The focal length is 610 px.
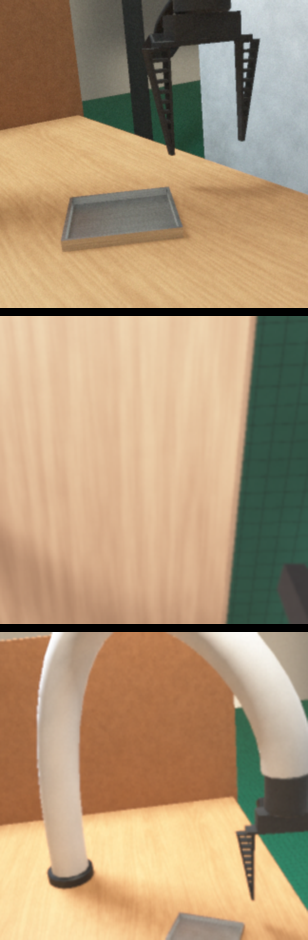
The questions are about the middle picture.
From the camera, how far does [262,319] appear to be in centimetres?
88.4

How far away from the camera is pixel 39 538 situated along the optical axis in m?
0.177

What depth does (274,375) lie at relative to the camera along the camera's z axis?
93.2cm

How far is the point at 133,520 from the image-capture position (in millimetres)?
175

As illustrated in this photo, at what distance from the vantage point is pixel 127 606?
19.4 centimetres

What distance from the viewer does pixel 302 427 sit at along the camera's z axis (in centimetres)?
98.5
